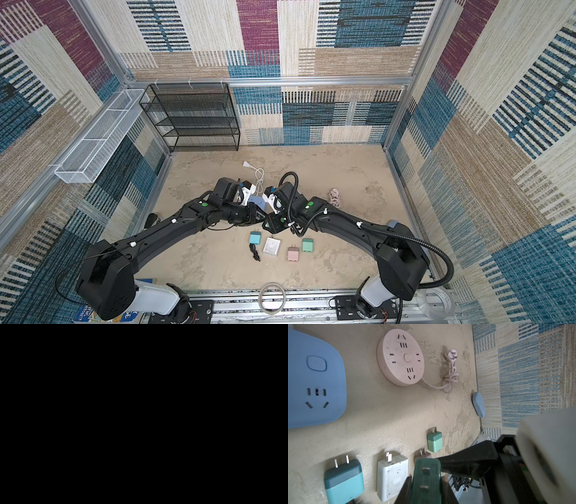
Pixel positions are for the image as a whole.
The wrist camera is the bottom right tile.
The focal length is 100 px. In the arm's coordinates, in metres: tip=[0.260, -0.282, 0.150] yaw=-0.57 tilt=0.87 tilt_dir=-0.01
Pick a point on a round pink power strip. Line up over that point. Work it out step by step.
Round pink power strip: at (401, 357)
Going straight down, the gripper lands at: (427, 468)
Offset right in the image ~ 0.038 m (as if seen from straight overhead; perspective puts the point's pixel left of the landing spot)
Offset up in the image ~ 0.142 m
Image right, in the arm's axes = (cos(yaw), sin(yaw)) = (cos(-0.57), sin(-0.57)) = (0.842, -0.540)
Image up, in the arm's axes = (-sin(yaw), cos(yaw)) = (0.540, 0.842)
Move = offset right * image right + offset up * image up = 0.038 * (0.842, -0.540) + 0.142 * (0.540, 0.842) = (0.109, 0.099) m
Goal = tip + move = (0.260, -0.282) + (0.109, 0.099) = (0.369, -0.183) m
Distance to move = sqrt(0.109**2 + 0.099**2) = 0.147 m
Already lined up (within 0.02 m)? 0.147 >= 0.02, so no
